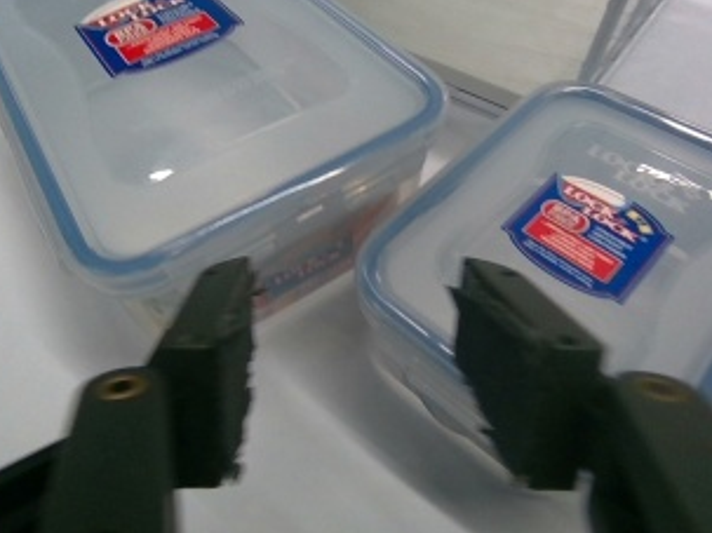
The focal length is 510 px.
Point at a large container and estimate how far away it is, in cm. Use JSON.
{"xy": [203, 118], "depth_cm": 16.5}
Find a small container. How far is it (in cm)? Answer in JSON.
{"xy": [614, 235], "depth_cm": 14.2}
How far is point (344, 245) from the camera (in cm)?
18.4
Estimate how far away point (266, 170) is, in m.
0.153
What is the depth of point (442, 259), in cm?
14.4
